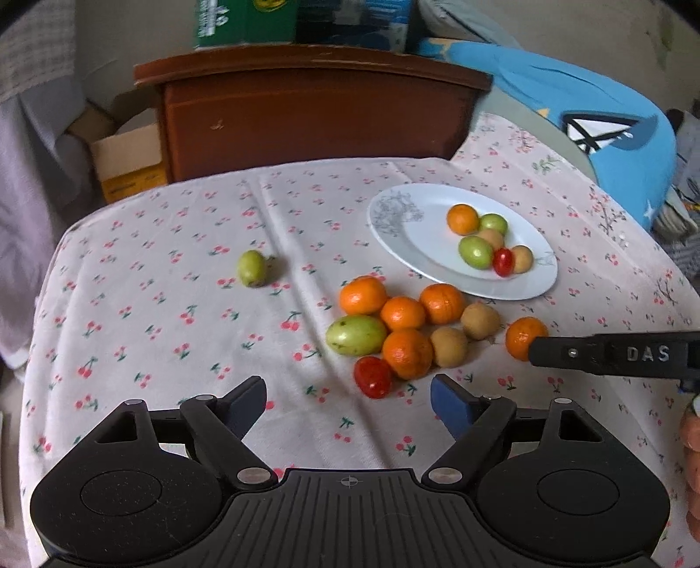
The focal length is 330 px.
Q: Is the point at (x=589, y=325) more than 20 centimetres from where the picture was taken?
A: Yes.
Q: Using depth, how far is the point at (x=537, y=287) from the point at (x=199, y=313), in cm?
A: About 28.5 centimetres.
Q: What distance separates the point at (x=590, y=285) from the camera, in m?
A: About 0.294 metres.
